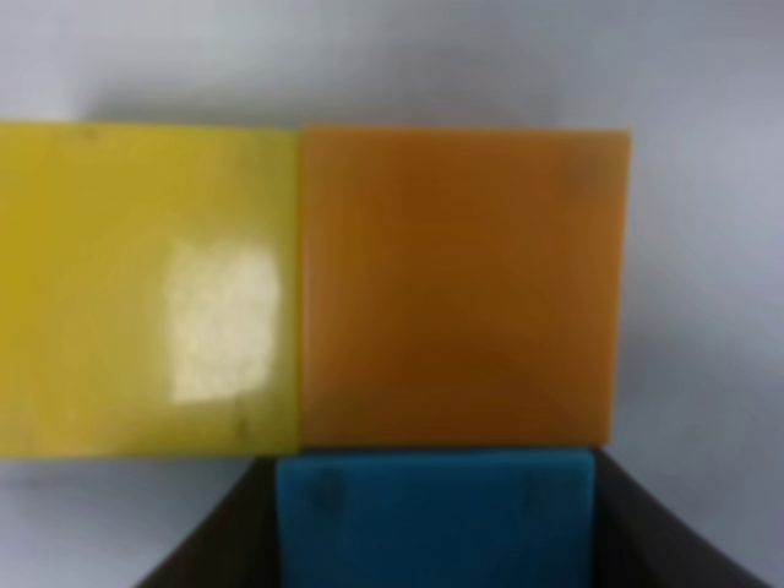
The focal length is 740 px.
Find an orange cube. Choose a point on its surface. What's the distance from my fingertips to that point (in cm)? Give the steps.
Where the fingertips would meet: at (410, 480), depth ≈ 12.0 cm
Orange cube: at (461, 251), depth ≈ 9.2 cm
Forward = object depth − fingertip depth = 9.2 − 12.0 = -2.8 cm
Right of the fingertips ≈ 0.6 cm
Down from the fingertips ≈ -3.5 cm
Total distance = √(forward² + right² + down²) = √((-2.8)² + 0.6² + (-3.5)²) = 4.5 cm
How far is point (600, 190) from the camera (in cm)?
9.3
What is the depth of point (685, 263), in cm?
12.6
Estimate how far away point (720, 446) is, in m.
0.131
